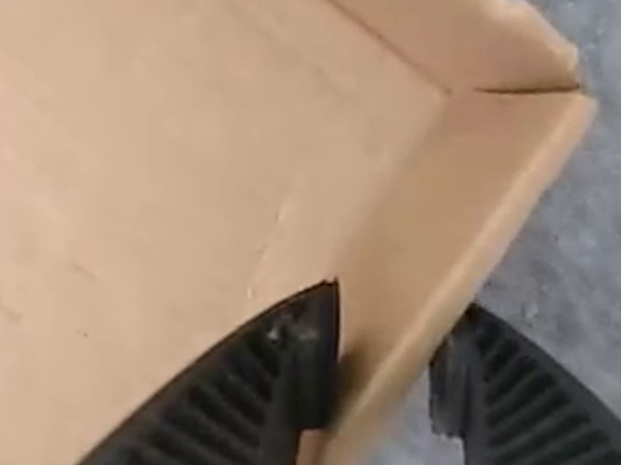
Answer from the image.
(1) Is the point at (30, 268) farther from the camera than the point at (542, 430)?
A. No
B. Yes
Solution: B. Yes
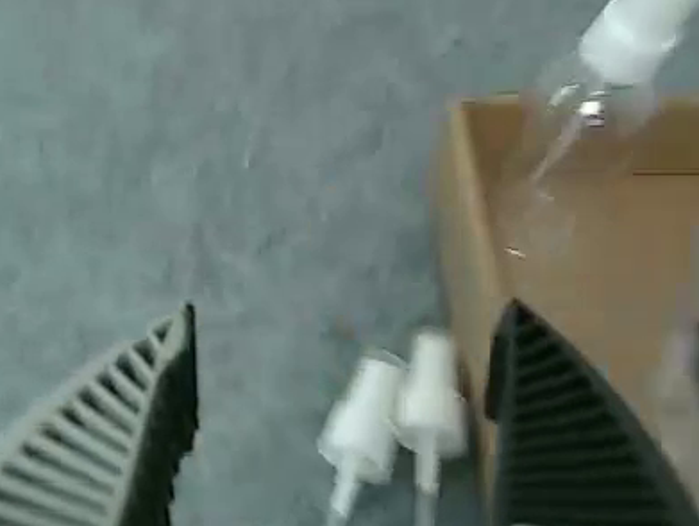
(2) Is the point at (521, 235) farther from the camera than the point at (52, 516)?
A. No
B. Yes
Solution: B. Yes
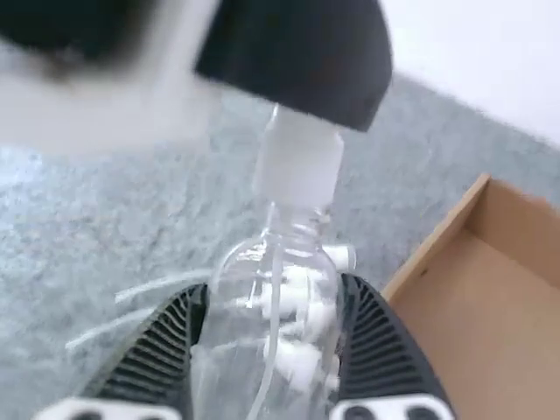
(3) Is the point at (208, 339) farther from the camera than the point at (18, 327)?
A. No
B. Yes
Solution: A. No
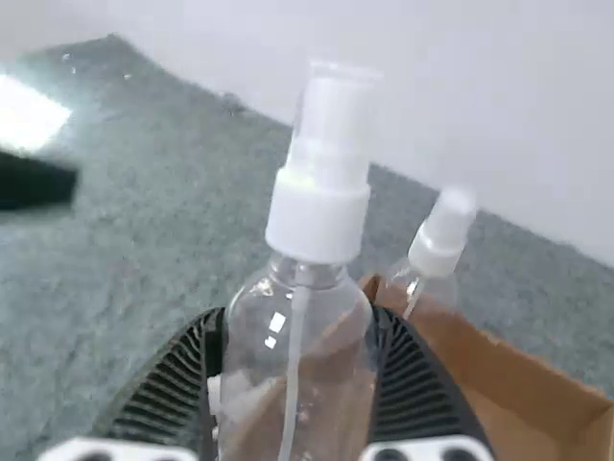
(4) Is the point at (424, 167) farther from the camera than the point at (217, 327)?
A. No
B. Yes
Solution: B. Yes
